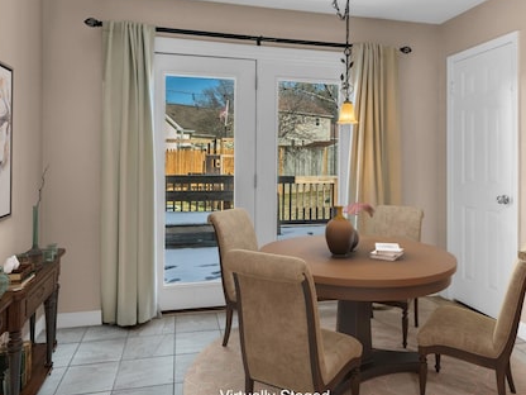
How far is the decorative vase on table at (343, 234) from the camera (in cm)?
247.3
